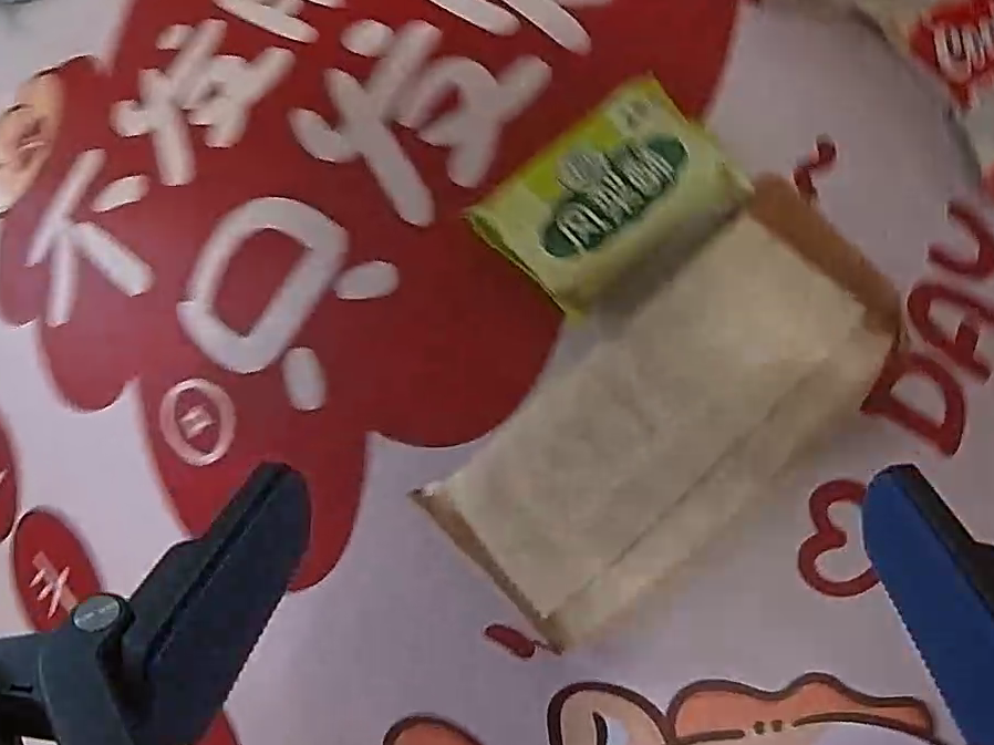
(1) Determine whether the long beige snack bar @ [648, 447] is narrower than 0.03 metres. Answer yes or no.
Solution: no
